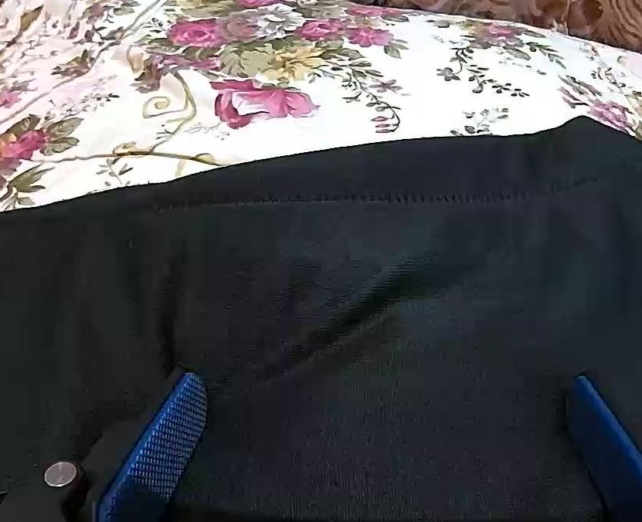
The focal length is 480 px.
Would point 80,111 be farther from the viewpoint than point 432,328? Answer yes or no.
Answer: Yes
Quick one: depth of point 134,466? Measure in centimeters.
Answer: 7.7cm
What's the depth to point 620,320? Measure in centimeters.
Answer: 11.3cm
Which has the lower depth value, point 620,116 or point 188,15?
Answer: Point 620,116
